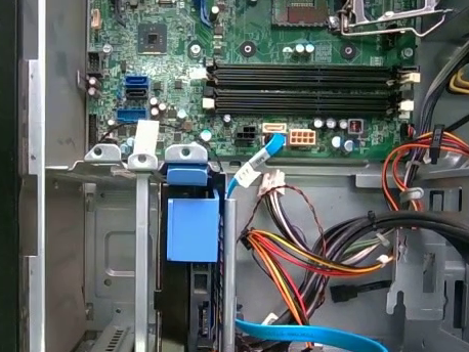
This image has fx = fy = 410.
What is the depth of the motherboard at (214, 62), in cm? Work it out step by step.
True size ~ 24.6 cm
Endpoints: (88, 62), (413, 62)
Apparent size = 413 - 88 = 325 px
Distance from the camera = focal length * true size / apparent size = 410 * 24.6 / 325 = 31.0 cm
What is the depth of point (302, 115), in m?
0.304
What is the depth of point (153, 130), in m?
0.251
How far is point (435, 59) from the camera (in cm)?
31.4
